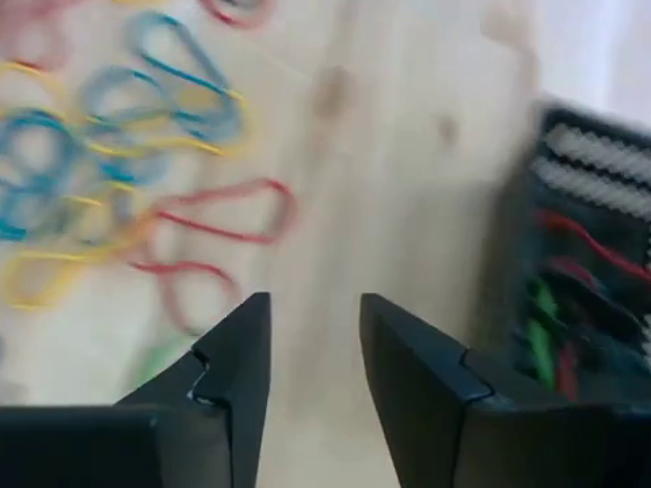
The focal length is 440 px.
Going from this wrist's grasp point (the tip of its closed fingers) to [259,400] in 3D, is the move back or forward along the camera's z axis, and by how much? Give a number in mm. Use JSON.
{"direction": "back", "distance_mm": 30}

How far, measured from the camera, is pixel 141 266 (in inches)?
8.10

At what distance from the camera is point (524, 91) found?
269mm

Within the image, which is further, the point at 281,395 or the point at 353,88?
the point at 353,88

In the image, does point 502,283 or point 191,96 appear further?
point 191,96

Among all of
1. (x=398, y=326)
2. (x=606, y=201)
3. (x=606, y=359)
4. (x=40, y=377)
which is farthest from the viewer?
(x=606, y=201)

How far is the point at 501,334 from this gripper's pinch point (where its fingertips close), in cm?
10.2

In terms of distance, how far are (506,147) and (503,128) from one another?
0.012 meters

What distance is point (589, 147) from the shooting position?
216 millimetres

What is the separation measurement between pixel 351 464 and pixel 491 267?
0.114 m

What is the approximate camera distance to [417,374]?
0.078 metres

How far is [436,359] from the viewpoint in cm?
7.5

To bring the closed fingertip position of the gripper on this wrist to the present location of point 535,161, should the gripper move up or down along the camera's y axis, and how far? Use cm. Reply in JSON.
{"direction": "up", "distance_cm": 5.3}

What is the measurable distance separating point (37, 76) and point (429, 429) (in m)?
0.251

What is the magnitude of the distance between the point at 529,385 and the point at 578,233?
20.2cm

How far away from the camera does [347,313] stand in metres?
0.219

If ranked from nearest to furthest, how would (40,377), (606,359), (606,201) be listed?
(40,377)
(606,359)
(606,201)

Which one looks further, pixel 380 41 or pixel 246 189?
pixel 380 41

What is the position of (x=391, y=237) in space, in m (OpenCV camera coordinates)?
(0.033, -0.003, 0.233)

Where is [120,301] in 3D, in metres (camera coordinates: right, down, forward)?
(-0.097, 0.027, 0.200)

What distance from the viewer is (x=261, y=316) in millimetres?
89

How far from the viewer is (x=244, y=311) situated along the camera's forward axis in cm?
9.1

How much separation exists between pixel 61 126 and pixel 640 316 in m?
0.299

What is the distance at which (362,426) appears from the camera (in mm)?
208

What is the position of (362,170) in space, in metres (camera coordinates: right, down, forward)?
(0.019, -0.039, 0.239)

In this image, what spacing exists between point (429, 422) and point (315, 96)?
0.204 m

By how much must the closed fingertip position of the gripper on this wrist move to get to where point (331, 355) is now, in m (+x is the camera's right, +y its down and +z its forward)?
(0.002, 0.035, 0.103)
